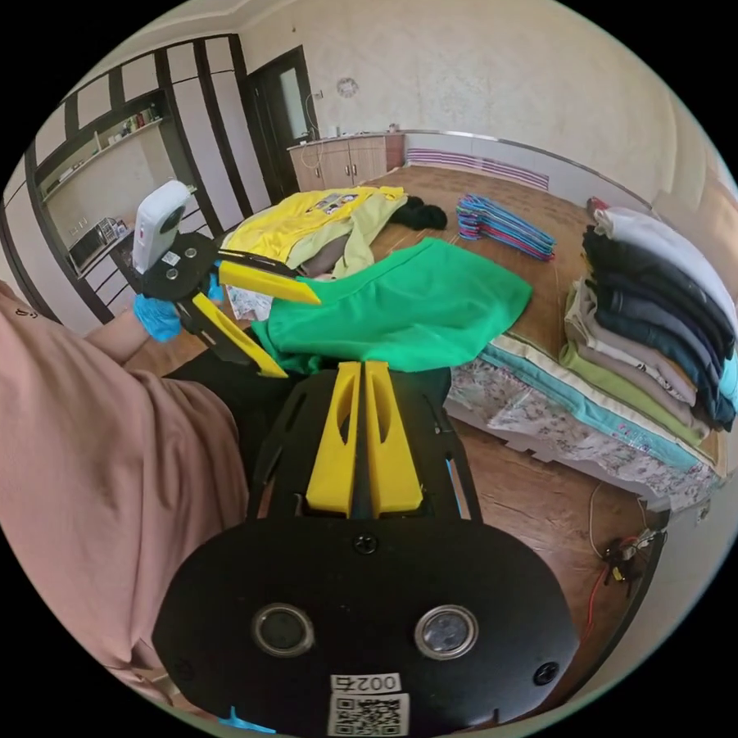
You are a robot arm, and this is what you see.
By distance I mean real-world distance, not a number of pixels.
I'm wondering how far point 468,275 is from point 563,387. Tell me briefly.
Around 39.5 centimeters.

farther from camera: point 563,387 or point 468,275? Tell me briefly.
Point 468,275.

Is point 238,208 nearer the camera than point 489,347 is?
No

